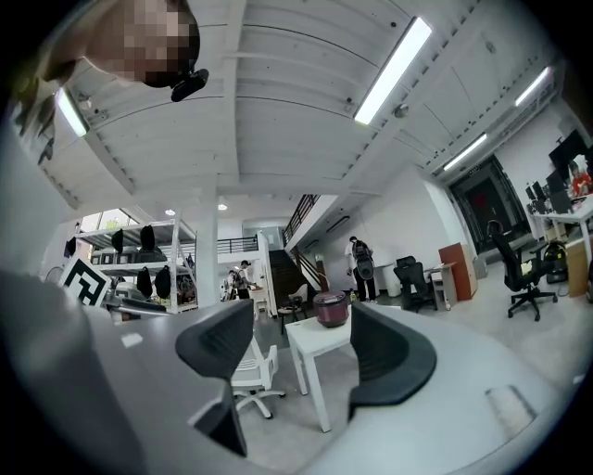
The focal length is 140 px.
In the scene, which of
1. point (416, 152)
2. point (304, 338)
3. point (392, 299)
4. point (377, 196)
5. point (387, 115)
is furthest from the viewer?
point (377, 196)

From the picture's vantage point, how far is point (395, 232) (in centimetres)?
287.3

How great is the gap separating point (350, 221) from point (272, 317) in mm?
3612

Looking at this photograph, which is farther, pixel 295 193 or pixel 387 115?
pixel 295 193

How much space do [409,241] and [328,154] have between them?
243.0 centimetres

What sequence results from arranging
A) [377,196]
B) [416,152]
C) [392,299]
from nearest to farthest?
1. [416,152]
2. [392,299]
3. [377,196]

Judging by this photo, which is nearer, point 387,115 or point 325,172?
point 387,115

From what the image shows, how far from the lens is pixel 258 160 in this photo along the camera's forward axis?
1.88 metres

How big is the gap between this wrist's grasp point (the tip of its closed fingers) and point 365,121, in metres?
1.70

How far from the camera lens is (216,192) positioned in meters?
1.82

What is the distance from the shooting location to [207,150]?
4.812 feet

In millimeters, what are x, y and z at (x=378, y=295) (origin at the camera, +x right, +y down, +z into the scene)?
(1999, 1593, 3150)

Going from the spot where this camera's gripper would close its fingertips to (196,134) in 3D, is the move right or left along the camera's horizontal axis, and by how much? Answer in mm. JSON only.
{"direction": "left", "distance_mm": 1220}

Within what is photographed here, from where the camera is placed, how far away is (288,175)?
7.500ft

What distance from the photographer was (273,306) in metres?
3.21

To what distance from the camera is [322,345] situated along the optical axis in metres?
0.65

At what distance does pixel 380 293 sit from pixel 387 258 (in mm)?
992

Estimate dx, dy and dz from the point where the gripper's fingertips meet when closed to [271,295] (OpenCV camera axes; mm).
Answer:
(-720, 1498, 3182)

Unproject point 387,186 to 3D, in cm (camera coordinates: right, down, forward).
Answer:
(207.1, -113.8, 291.8)

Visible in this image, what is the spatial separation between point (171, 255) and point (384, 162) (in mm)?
3494

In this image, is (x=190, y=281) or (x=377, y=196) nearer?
(x=190, y=281)

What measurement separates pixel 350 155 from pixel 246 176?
175.1cm

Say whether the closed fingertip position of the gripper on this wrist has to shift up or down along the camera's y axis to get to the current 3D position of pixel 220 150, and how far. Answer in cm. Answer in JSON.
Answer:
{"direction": "up", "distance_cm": 115.0}

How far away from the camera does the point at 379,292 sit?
10.929 feet

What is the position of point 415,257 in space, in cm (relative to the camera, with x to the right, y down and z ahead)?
(240.5, 49.9, 242.0)

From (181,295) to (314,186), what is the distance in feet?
10.40

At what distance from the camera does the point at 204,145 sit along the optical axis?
1381 millimetres
